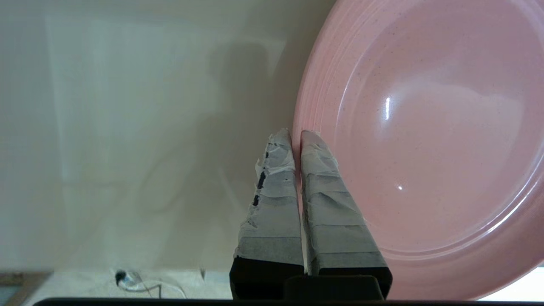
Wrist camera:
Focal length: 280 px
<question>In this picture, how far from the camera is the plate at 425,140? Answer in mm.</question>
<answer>185 mm</answer>
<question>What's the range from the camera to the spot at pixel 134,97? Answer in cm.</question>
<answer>14.1 cm</answer>
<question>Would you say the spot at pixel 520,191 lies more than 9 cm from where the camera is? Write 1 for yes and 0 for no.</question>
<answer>1</answer>
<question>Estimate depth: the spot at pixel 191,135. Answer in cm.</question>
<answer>15.3 cm</answer>
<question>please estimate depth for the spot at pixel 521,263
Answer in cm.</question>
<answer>18.2 cm</answer>
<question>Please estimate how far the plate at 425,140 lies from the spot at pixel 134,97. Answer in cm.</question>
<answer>18.0 cm</answer>
